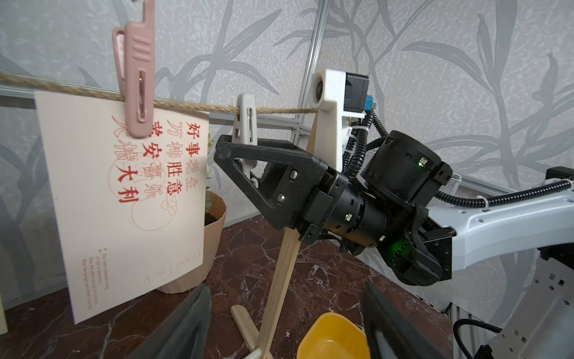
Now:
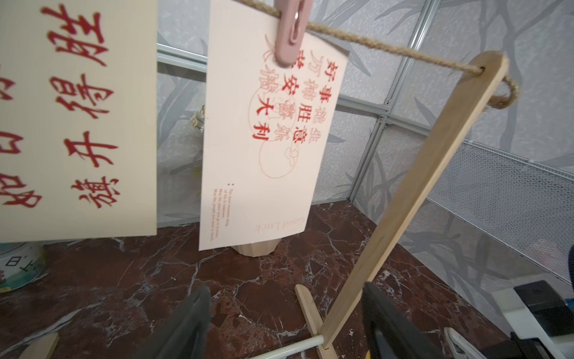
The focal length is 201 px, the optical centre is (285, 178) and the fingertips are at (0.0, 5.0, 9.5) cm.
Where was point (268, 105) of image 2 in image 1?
[131, 171]
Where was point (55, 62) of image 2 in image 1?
out of view
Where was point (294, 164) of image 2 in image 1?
[174, 213]
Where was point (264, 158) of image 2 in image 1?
[138, 216]
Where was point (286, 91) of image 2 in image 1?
[149, 156]
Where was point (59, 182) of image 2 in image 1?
out of view
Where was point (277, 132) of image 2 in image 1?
[148, 191]
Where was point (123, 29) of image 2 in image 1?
out of view
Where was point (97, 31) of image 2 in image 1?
out of view
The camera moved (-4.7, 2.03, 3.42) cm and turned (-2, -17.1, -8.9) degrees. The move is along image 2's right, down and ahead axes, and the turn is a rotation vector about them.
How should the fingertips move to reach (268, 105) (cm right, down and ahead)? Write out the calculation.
Same point in image 1: (131, 171)
Lens distortion: small
Corrected for the turn = (131, 171) rotated by (2, 17.1, 8.9) degrees = (213, 150)
Shift in x = 213 − 268 = -55 px
Pixels from centre = 213 − 285 = -72 px
Depth = (focal length × move right − pixels from centre × move ahead) ÷ shift = (201 × (-4.7) − (-72) × 3.42) ÷ (-55) = (-944.7 − (-246.24)) ÷ (-55) = -698.46 ÷ (-55) = 12.7 cm
Right of the camera ≈ -1.1 cm
Down from the camera ≈ -4.3 cm
From the fingertips = (right, down, depth) − fingertips = (-1.1, -4.3, 12.7) − (0.0, 5.0, 9.5) = (-1.1, -9.3, 3.2) cm
Is that point where the fingertips would close? no
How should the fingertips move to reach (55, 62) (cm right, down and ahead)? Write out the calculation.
Same point in image 1: out of view, so can't triangulate
Estimated depth ≈ 8.7 cm
Right of the camera ≈ -10.0 cm
Down from the camera ≈ -4.7 cm
From the fingertips = (right, down, depth) − fingertips = (-10.0, -4.7, 8.7) − (0.0, 5.0, 9.5) = (-10.0, -9.7, -0.8) cm
Is that point where the fingertips would close? no
